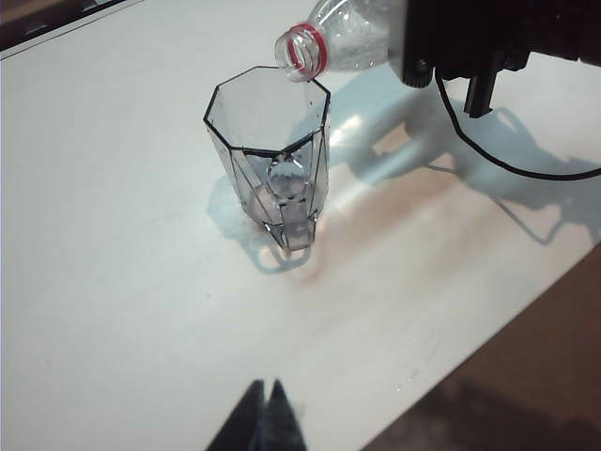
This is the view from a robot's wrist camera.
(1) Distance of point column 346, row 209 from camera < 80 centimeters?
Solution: Yep
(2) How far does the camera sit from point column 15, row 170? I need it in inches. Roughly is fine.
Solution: 15 inches
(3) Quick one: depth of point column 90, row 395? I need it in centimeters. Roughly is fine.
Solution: 28 centimeters
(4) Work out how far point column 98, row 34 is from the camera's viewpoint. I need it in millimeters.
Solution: 501 millimeters
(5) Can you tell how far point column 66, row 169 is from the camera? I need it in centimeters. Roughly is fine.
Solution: 39 centimeters
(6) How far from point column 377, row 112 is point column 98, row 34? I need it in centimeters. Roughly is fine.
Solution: 35 centimeters
